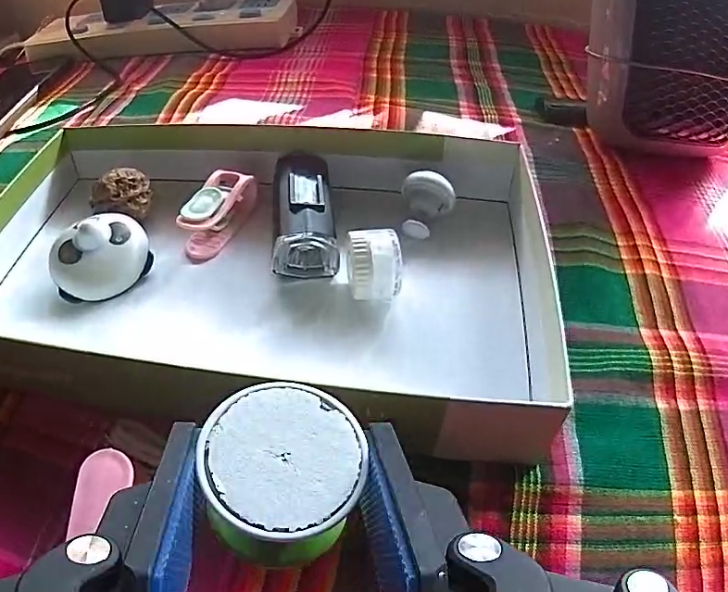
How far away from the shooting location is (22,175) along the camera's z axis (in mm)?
238

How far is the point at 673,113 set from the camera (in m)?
0.29

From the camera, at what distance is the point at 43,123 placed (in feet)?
1.14

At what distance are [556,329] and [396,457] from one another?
0.09 meters

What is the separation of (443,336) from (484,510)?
0.07 meters

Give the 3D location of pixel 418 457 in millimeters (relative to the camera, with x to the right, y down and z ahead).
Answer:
(19, 52, 181)

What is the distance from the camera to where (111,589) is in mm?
69

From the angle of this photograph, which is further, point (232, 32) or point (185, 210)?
point (232, 32)

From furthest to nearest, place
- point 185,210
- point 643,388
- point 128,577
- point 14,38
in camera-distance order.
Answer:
point 14,38 → point 185,210 → point 643,388 → point 128,577

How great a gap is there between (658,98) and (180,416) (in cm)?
30.2

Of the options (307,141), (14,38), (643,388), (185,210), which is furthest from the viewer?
(14,38)

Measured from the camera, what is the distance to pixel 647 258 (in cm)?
25.4

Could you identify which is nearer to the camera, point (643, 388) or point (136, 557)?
point (136, 557)

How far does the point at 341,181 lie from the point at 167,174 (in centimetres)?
9.2

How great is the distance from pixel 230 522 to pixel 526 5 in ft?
1.77

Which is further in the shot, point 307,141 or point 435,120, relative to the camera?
point 435,120

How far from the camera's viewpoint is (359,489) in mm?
104

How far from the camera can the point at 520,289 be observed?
0.24 m

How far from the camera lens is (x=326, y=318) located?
22.3 cm

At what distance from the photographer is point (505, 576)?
74mm

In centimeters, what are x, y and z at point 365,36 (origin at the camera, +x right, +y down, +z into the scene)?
(0.7, -21.9, 45.0)

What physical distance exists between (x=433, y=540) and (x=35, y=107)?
0.43 meters

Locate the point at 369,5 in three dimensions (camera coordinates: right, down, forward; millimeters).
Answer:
(13, -285, 511)
